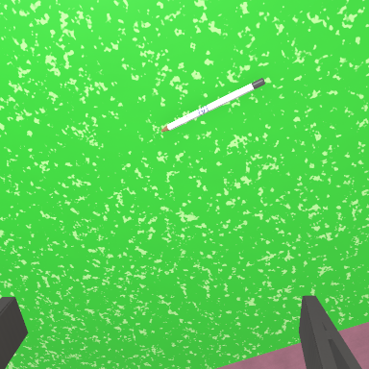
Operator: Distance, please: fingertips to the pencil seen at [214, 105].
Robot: 10.2 inches
